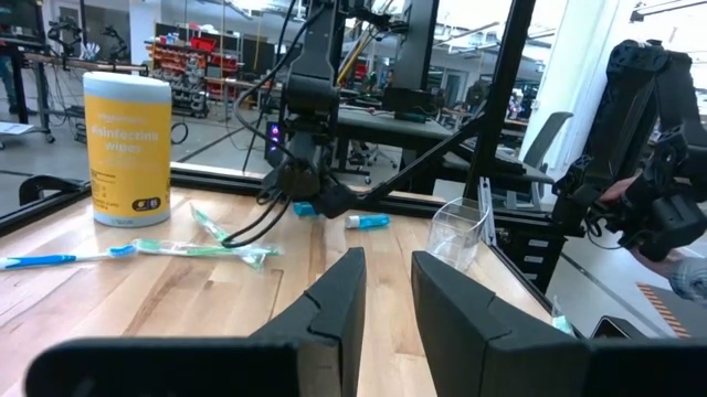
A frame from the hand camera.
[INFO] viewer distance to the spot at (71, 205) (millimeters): 508
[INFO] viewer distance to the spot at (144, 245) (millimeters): 428
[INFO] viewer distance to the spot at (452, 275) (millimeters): 86
